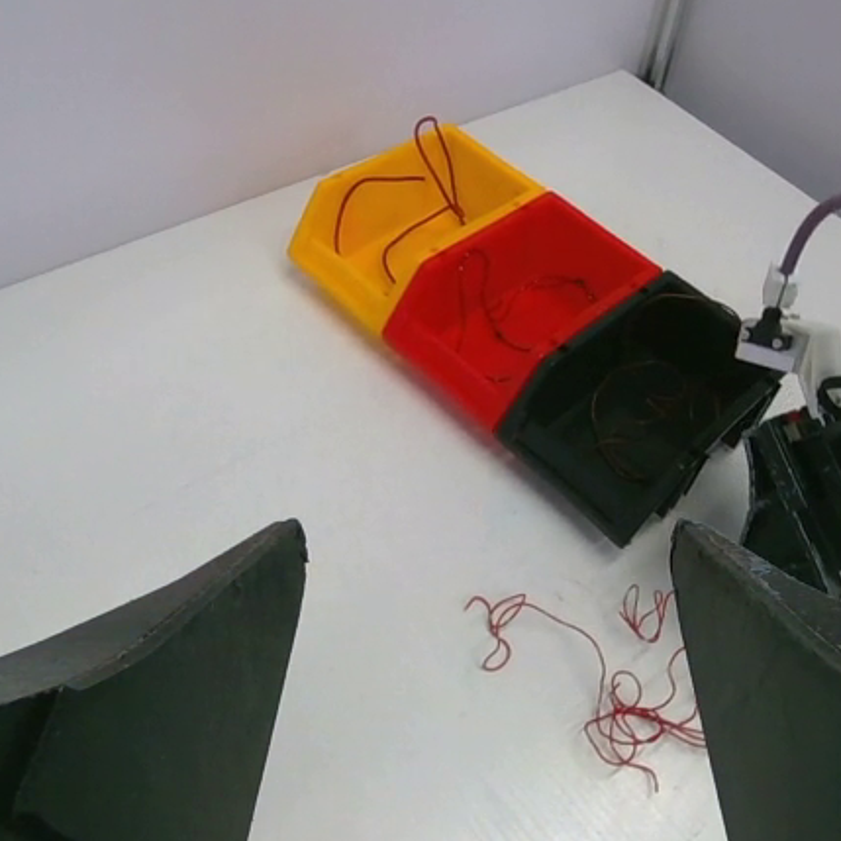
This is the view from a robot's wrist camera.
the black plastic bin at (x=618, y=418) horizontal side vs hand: Right.
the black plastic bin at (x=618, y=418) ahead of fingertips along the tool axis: 306 millimetres.
